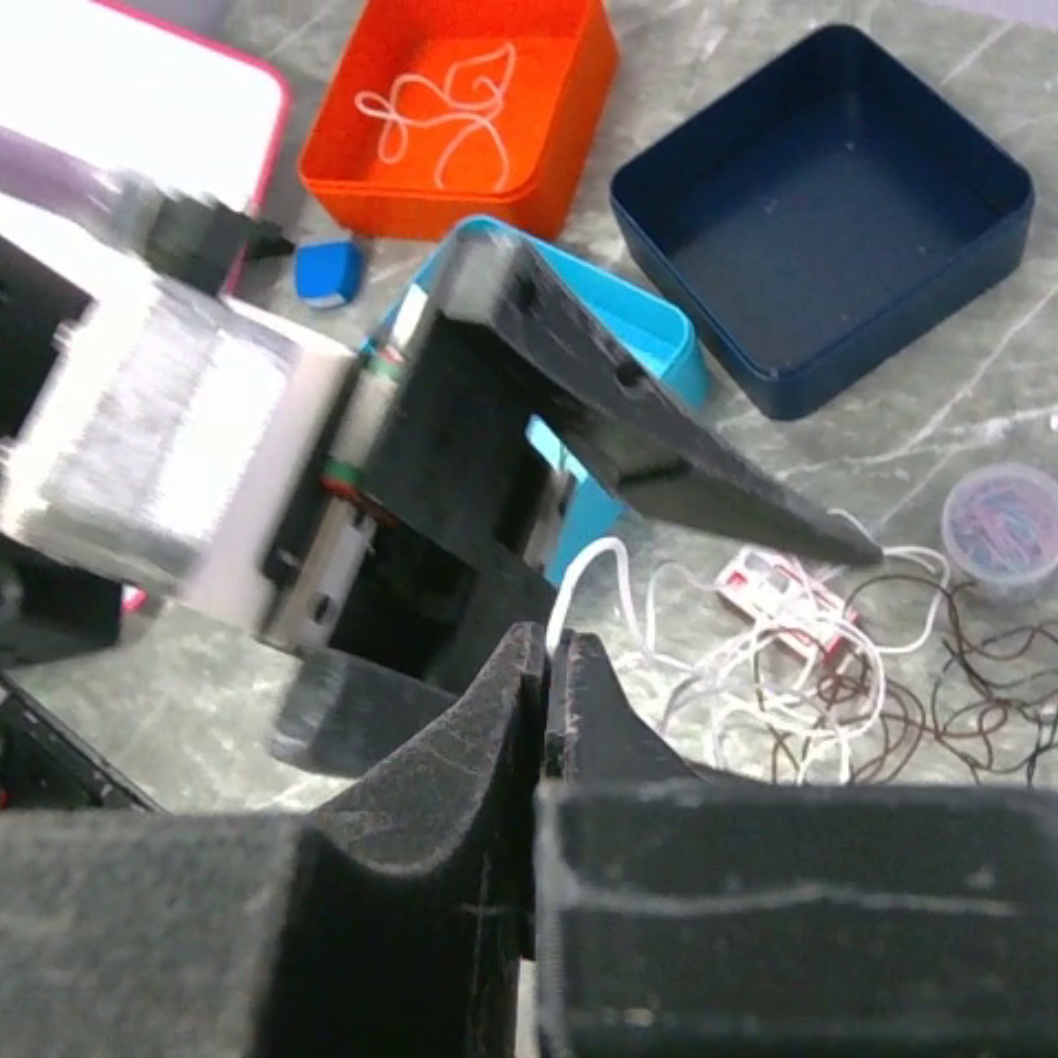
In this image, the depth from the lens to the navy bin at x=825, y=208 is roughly 60.2 cm.
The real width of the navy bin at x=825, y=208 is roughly 19.3 cm.
